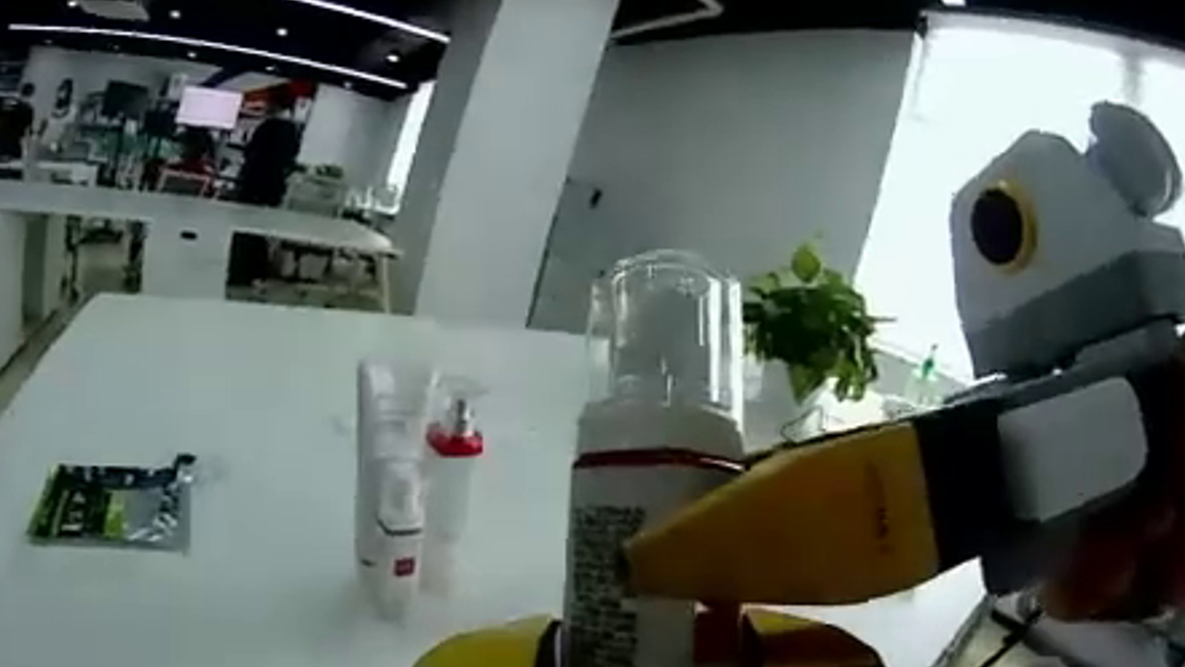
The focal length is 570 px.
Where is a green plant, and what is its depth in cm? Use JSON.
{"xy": [805, 312], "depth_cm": 113.6}
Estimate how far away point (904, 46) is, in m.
2.367
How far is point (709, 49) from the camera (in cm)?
320.3
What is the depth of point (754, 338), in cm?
122.1
